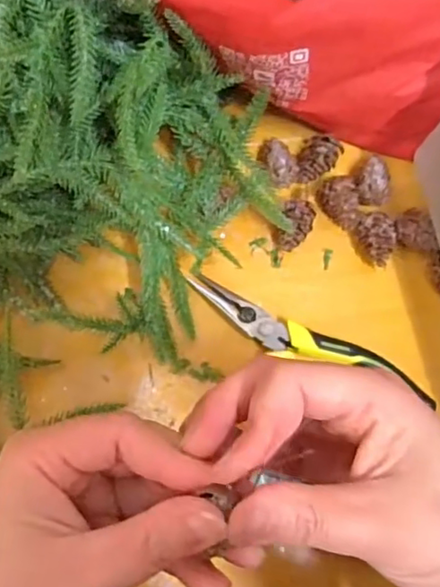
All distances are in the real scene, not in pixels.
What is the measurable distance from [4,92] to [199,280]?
0.166 m

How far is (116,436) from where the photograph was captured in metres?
0.204

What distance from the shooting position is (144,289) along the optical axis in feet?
1.171

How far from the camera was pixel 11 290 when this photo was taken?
0.354 metres

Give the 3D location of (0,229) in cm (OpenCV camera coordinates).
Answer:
(-12.5, -3.6, 32.7)

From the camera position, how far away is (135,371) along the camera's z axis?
14.64 inches

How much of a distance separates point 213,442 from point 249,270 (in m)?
0.201

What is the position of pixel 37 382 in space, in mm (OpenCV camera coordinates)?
(-112, 55, 358)

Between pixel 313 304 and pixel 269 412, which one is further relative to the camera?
pixel 313 304

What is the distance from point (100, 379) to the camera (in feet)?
1.208

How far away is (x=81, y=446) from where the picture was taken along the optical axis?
0.202 metres

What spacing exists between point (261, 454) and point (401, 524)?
0.155ft

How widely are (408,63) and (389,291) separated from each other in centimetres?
14.2

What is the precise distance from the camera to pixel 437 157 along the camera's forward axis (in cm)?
36.2

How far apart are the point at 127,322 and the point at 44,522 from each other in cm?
16.4

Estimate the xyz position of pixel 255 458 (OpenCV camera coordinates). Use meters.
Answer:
(0.011, 0.053, 0.196)

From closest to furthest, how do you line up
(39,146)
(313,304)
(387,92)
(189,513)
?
1. (189,513)
2. (39,146)
3. (387,92)
4. (313,304)

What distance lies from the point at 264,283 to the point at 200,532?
222 mm

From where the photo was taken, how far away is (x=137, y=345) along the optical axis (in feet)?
1.226

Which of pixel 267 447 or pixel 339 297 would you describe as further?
pixel 339 297

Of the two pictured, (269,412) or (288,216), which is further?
(288,216)

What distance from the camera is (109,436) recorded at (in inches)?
8.02

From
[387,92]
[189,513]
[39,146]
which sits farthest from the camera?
[387,92]
